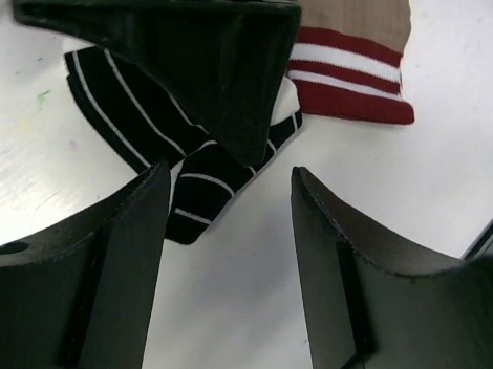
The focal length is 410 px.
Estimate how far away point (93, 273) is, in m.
0.078
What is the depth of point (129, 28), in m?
0.143
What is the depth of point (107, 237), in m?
0.085
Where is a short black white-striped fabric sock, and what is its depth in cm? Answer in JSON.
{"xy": [211, 179], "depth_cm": 19.7}
